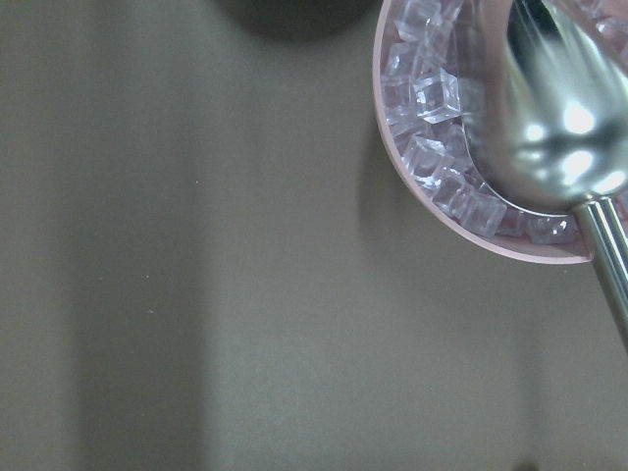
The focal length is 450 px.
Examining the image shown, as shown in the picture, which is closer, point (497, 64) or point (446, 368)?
point (497, 64)

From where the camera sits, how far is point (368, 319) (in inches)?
13.02

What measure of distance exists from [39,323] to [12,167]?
11.0 cm

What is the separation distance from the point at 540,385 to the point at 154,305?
290mm

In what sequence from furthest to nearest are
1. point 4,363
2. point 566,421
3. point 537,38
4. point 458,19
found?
point 566,421
point 4,363
point 458,19
point 537,38

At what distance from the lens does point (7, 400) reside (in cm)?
31.8

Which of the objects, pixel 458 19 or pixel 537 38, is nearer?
pixel 537 38

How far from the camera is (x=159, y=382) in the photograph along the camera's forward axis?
1.061ft

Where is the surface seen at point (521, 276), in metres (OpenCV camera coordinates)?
(0.153, 0.031, 0.337)

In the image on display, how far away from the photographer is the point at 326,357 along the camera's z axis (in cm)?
33.0

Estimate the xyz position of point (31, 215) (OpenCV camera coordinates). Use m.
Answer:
(-0.197, -0.013, 0.315)

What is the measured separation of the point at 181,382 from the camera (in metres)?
0.32

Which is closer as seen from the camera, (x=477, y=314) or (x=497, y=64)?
(x=497, y=64)

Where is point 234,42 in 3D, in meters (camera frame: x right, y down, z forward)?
(-0.057, -0.134, 0.318)

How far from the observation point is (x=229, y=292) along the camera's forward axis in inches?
12.76

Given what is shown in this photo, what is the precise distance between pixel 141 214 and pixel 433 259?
0.21 metres

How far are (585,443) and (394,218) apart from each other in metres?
0.23

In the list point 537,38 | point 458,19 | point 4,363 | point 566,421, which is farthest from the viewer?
point 566,421

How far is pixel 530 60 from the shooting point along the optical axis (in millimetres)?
247

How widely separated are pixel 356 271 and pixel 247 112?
0.451 ft

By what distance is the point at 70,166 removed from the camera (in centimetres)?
31.5

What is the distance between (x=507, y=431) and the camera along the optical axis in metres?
0.34

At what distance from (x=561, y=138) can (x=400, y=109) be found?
0.285 ft
